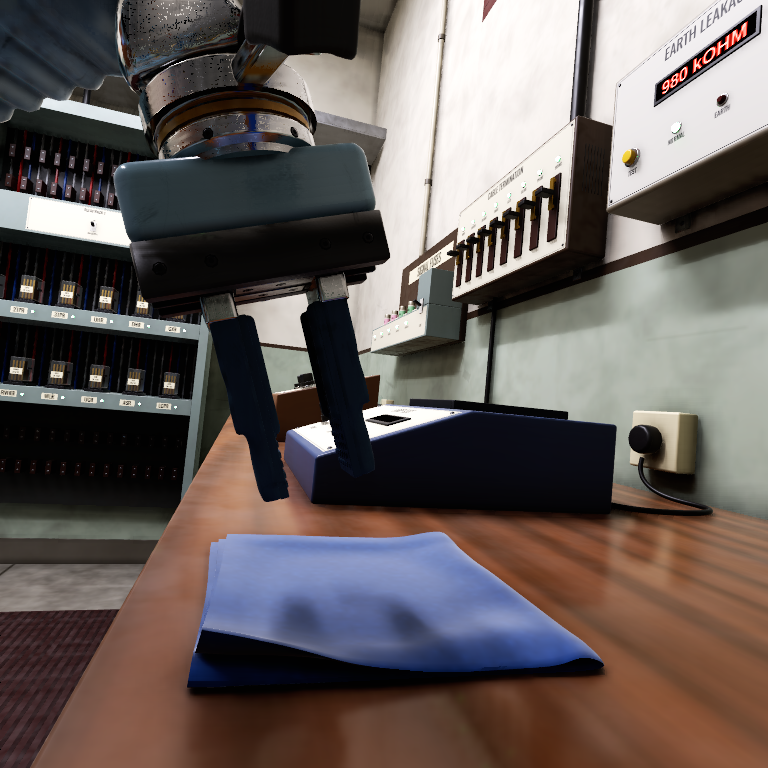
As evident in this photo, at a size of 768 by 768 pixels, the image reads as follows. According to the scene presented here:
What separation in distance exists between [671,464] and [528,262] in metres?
0.466

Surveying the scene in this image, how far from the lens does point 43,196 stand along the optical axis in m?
2.291

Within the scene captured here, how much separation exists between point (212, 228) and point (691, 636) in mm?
258

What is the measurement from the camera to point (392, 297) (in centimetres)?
212.1

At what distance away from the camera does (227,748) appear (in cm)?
11.8

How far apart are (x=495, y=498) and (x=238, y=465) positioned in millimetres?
305

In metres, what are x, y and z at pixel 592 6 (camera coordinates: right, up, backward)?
(0.406, 0.735, -0.946)

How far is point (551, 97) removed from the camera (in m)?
1.070

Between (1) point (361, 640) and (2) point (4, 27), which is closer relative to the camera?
(1) point (361, 640)

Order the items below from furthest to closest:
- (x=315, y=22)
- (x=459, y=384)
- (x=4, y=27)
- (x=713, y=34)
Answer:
1. (x=459, y=384)
2. (x=713, y=34)
3. (x=4, y=27)
4. (x=315, y=22)

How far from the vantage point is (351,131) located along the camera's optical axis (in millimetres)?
2503

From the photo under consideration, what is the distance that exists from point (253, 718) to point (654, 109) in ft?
2.591

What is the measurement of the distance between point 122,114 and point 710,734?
2.716 meters

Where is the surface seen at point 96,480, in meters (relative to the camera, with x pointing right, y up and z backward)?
(-1.390, -0.467, -2.349)

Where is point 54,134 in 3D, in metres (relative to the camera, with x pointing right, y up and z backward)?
(-1.560, 1.181, -2.300)

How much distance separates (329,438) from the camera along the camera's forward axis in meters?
0.484

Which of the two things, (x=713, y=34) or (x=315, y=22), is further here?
(x=713, y=34)

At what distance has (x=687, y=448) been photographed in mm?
638

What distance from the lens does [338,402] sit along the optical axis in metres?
0.201

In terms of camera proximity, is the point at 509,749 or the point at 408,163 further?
the point at 408,163

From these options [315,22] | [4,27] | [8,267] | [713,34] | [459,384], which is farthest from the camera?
[8,267]

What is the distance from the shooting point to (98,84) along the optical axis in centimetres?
23.3

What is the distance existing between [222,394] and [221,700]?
8.463ft
